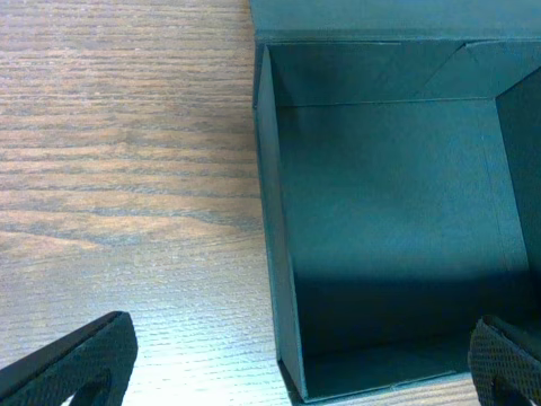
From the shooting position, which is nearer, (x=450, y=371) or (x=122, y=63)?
(x=450, y=371)

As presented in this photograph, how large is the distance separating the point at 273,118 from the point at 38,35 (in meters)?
0.196

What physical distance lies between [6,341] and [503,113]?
14.87 inches

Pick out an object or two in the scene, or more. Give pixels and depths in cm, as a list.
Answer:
- container (388, 214): 25.9 cm

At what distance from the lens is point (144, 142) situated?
0.845ft

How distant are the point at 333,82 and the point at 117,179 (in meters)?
0.156

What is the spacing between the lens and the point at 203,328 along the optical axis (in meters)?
0.240

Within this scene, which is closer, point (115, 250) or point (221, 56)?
point (115, 250)

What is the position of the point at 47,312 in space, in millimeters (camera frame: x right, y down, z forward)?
(-137, 68, 236)

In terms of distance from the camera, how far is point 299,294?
24.6 centimetres

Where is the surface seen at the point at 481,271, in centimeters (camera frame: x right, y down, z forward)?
(15.7, 5.1, 25.8)

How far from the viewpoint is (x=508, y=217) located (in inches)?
10.47

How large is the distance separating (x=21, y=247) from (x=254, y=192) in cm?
15.0

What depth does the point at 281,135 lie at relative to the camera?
26.3cm

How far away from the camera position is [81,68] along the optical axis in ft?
0.864

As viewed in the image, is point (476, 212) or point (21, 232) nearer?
point (21, 232)

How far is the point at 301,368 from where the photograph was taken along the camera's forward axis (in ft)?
0.537

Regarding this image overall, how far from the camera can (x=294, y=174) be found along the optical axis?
25.9cm
